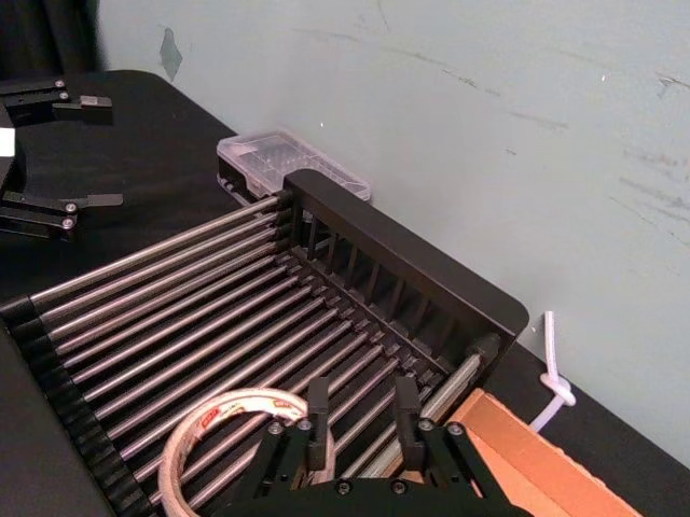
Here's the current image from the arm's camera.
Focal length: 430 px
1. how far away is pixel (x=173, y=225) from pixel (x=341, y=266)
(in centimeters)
17.4 cm
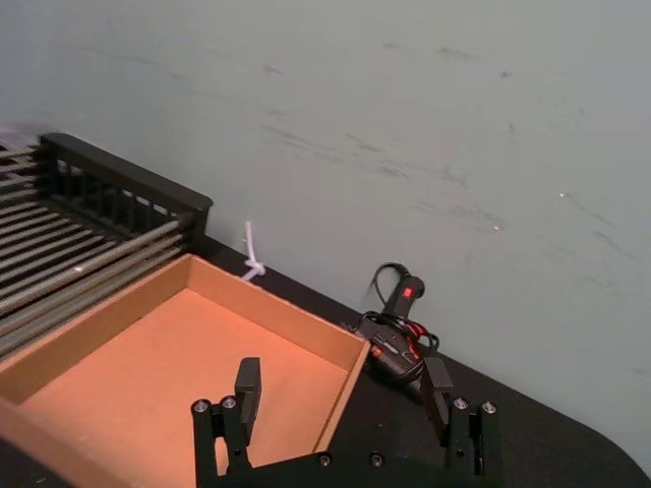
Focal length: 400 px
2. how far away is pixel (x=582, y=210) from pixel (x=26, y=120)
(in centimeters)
73.9 cm
